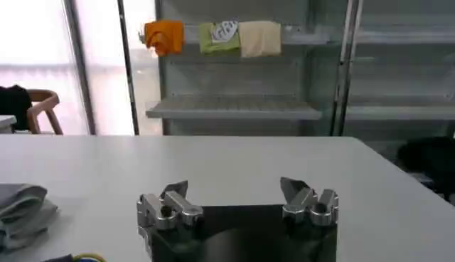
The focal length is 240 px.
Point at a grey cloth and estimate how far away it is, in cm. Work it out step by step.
Location: (27, 211)
Edges: (28, 184), (28, 244)
Size in the image = 244 - 184 = 60 px
Real size ~ 7.6 cm
Depth = focal length * real size / size in the image = 240 * 7.6 / 60 = 30.4 cm
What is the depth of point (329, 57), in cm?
112.7
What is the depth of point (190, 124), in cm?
159.4
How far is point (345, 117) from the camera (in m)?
1.185
